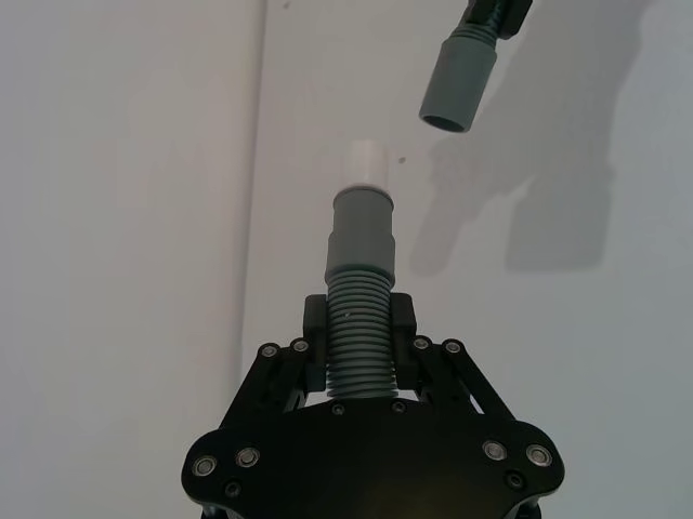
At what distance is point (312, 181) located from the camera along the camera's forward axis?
37.1 cm

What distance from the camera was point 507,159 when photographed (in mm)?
298

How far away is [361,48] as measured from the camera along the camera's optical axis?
0.407 meters

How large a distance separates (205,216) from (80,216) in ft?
0.379

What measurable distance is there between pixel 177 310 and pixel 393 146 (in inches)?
8.71

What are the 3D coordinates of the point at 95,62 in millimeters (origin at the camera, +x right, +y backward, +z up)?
(-196, -331, 157)

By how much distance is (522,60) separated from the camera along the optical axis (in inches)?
12.73

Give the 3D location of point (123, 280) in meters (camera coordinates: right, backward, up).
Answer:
(-0.163, -0.312, -0.014)

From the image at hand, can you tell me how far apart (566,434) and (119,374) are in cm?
28.2

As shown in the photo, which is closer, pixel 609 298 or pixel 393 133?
pixel 609 298

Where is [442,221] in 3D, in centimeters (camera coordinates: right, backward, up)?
(6.9, -30.2, 2.9)

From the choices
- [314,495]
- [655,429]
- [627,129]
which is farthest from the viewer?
[627,129]

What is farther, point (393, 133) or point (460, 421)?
point (393, 133)

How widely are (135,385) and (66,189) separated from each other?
0.472 ft

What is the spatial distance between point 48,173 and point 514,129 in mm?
322

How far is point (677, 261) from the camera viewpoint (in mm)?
233

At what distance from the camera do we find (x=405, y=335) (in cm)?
15.1

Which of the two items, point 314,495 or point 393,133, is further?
point 393,133

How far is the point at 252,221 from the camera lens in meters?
0.385

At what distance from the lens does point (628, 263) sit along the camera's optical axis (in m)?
0.242

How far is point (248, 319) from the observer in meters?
0.349

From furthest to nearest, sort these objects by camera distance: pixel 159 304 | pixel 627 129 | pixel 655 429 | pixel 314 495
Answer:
1. pixel 159 304
2. pixel 627 129
3. pixel 655 429
4. pixel 314 495
